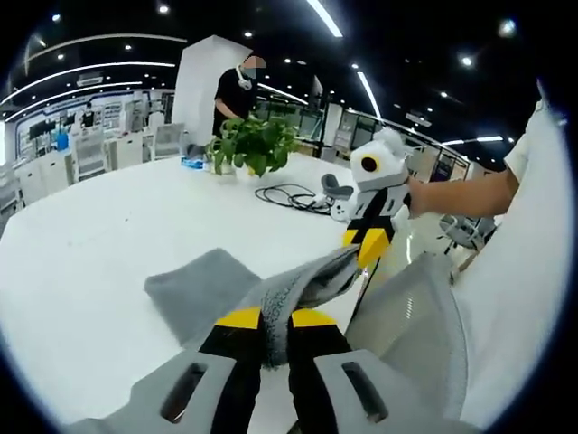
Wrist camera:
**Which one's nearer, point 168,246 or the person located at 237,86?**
Point 168,246.

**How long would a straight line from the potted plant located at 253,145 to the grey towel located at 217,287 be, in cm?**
About 56.7 cm, straight-line.

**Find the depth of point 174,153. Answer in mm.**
I'd estimate 2449 mm.

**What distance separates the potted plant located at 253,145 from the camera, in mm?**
About 705 mm.

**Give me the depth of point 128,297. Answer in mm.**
237 mm or so.

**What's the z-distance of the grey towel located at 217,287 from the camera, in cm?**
The camera is 32.3 cm from the grey towel located at 217,287.

